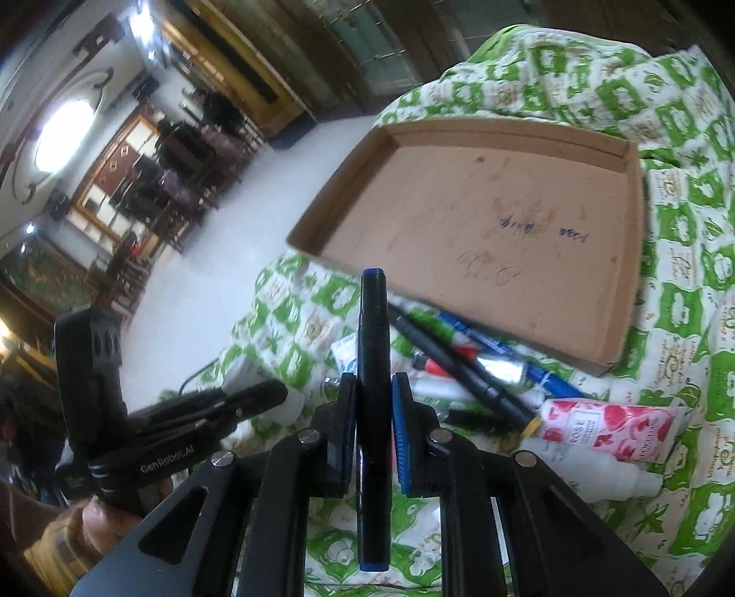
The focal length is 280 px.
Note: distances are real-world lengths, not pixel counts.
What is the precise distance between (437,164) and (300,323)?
8.59 inches

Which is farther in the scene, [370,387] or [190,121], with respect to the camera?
[190,121]

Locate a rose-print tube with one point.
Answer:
[607,430]

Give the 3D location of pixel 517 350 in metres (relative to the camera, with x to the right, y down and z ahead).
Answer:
(0.093, 0.024, 0.161)

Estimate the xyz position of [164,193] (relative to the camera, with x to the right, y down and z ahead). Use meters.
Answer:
(-2.199, -1.264, 2.235)

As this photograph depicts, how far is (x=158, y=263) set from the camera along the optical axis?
294.5 centimetres

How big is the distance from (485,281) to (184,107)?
3.798m

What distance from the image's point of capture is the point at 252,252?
1560 mm

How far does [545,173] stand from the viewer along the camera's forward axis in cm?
19.7

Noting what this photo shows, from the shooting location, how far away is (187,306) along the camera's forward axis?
182.4cm

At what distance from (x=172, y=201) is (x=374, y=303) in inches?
127.57

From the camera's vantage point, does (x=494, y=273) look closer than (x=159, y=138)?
Yes

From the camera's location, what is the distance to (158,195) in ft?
7.153

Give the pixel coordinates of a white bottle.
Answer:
(611, 482)

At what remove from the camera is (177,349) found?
5.352ft

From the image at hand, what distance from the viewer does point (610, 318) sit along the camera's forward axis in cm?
13.2

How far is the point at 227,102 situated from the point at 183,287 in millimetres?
1906

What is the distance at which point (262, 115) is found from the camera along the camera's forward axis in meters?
1.954
